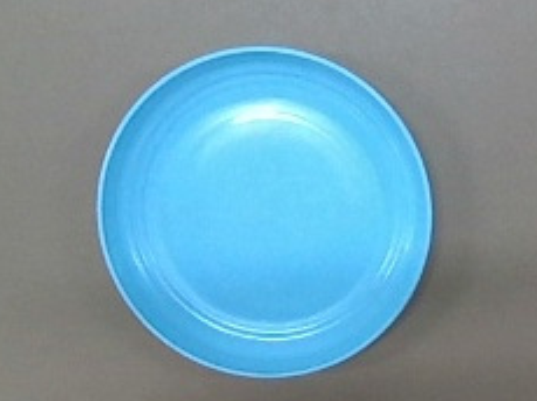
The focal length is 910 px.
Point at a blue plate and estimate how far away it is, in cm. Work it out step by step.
Position in the image: (264, 206)
Opposite edges: (99, 212), (430, 212)
Span in pixels = 430 - 99 = 331 px
Actual span ≈ 19.7 cm
Distance = focal length · actual span / span in pixels = 910 · 19.7 / 331 = 54.2 cm
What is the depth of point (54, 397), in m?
0.579
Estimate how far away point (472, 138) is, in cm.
54.7
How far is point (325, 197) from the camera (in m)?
0.550
